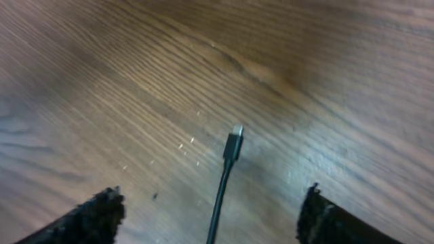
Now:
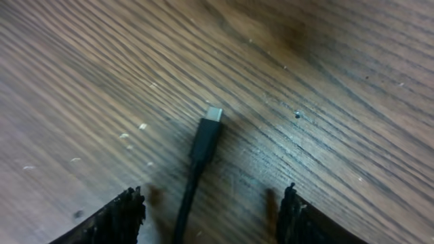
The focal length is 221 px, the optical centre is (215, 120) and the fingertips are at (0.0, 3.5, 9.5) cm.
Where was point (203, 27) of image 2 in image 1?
[228, 73]
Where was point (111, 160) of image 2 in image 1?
[173, 162]
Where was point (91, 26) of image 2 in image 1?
[158, 77]
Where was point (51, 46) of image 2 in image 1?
[134, 92]
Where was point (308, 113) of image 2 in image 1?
[302, 127]
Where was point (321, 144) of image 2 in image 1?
[311, 148]
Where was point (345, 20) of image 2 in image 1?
[327, 62]
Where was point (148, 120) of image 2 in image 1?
[195, 136]
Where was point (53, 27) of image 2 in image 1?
[135, 80]
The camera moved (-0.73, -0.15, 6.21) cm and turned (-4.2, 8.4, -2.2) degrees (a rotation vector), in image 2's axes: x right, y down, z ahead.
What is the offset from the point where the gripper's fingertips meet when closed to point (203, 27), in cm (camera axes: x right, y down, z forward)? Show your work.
Same point in image 1: (228, 73)
Lens distortion: small
Without the rotation = (228, 73) rotated by (4.2, -8.4, 2.2) degrees = (198, 56)
Shift in y = 56 − 27 = 29 px
Pixels from centre = 56 − 120 = -64 px
Depth = (focal length × move down − pixels from centre × move ahead) ÷ shift = (221 × (-0.15) − (-64) × 6.21) ÷ 29 = (-33.15 − (-397.44)) ÷ 29 = 364.29 ÷ 29 = 12.6 cm
Right of the camera = (x − centre x) × depth ÷ focal length = (203 − 215) × 12.6 ÷ 221 = -0.7 cm
Down from the camera = (y − centre y) × depth ÷ focal length = (27 − 120) × 12.6 ÷ 221 = -5.3 cm
Offset = (right, down, depth) − fingertips = (-0.7, -5.3, 12.6) − (0.0, 3.5, 9.5) = (-0.7, -8.8, 3.1) cm
Between the fingers? no
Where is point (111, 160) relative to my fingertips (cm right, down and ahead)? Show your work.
Same point in image 1: (173, 162)
Lens distortion: small
Without the rotation = (173, 162) rotated by (4.2, -8.4, 2.2) degrees = (138, 144)
Shift in x = 138 − 111 = 27 px
Pixels from centre = 138 − 215 = -77 px
Depth = (focal length × move right − pixels from centre × move ahead) ÷ shift = (221 × (-0.73) − (-77) × 6.21) ÷ 27 = (-161.33 − (-478.17)) ÷ 27 = 316.84 ÷ 27 = 11.7 cm
Right of the camera = (x − centre x) × depth ÷ focal length = (111 − 215) × 11.7 ÷ 221 = -5.5 cm
Down from the camera = (y − centre y) × depth ÷ focal length = (160 − 120) × 11.7 ÷ 221 = 2.1 cm
Offset = (right, down, depth) − fingertips = (-5.5, 2.1, 11.7) − (0.0, 3.5, 9.5) = (-5.5, -1.4, 2.2) cm
Between the fingers? no
